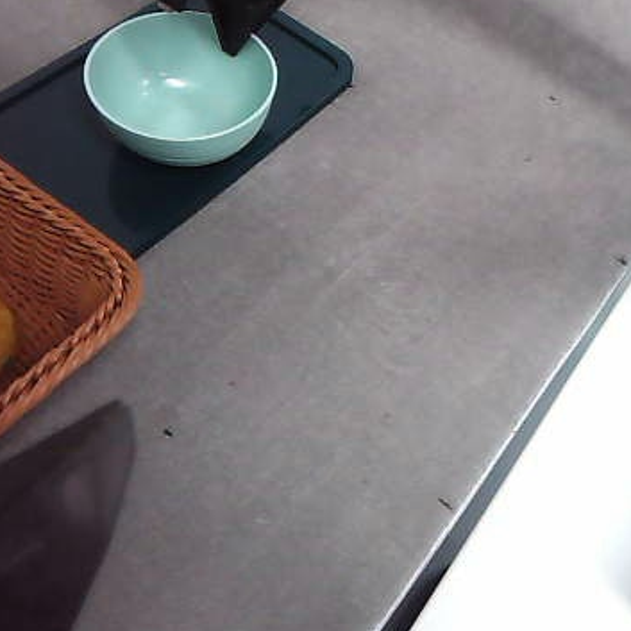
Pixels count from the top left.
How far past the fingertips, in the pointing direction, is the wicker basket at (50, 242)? around 12.3 in
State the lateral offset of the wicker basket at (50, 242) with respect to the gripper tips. left by 8.4 in
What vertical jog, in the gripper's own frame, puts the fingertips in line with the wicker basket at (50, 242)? down by 3.8 in
